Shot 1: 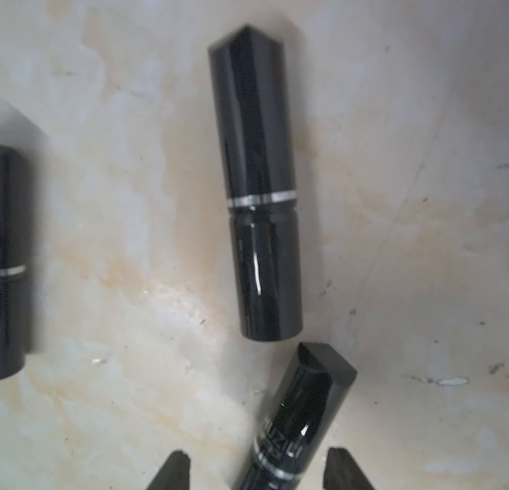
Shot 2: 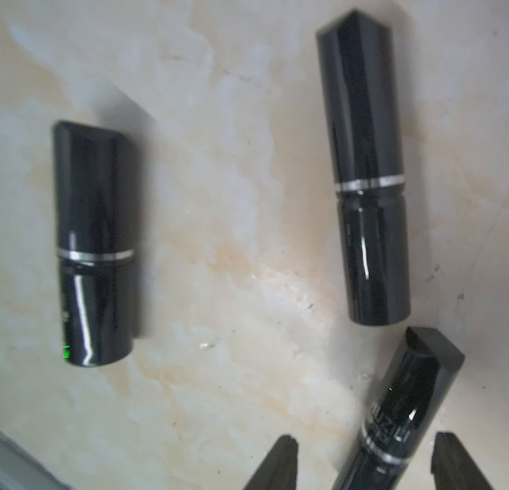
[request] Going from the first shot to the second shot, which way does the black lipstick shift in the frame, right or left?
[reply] right
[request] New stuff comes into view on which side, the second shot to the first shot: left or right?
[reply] right
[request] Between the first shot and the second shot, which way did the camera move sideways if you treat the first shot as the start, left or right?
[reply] left
